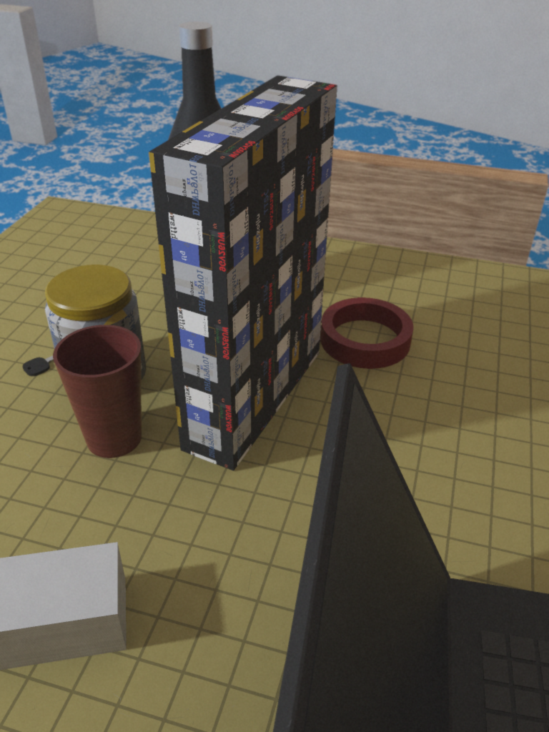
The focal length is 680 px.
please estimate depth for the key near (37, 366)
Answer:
70.7 cm
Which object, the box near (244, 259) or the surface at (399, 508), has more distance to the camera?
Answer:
the box near (244, 259)
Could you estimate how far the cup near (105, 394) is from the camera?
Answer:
55.5 cm
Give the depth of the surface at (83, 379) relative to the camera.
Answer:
54.1 cm
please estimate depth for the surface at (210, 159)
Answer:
43.4 cm
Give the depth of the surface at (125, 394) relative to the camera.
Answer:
56.7 cm
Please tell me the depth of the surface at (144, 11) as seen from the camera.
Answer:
381.4 cm
